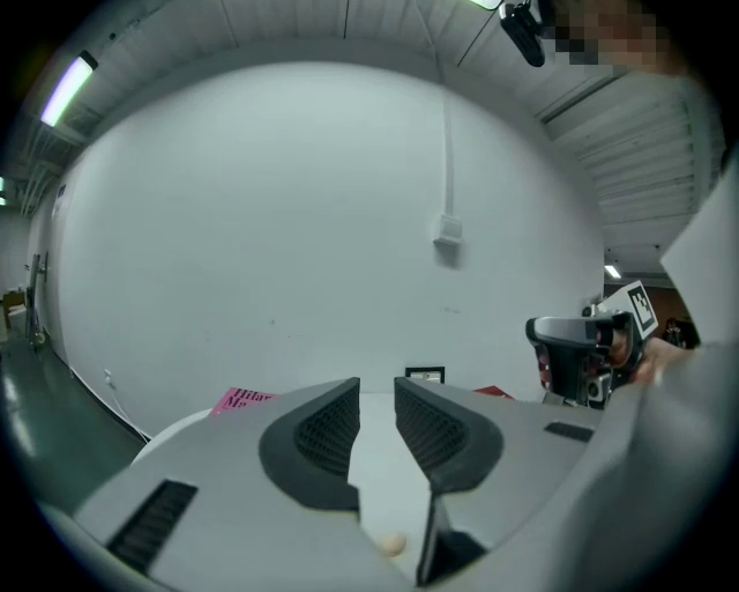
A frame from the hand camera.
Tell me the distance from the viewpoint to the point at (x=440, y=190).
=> 0.547 m, roughly.
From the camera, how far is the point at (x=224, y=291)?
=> The point at (x=224, y=291) sits about 0.459 m away.
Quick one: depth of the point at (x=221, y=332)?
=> The depth is 0.463 m.
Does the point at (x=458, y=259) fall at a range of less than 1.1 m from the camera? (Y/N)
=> Y
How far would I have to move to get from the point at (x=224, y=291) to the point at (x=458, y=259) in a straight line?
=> 0.794 m
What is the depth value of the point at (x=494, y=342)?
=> Around 0.631 m.
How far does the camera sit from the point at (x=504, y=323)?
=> I'd estimate 0.633 m.
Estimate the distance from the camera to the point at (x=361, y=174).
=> It's roughly 0.503 m from the lens.
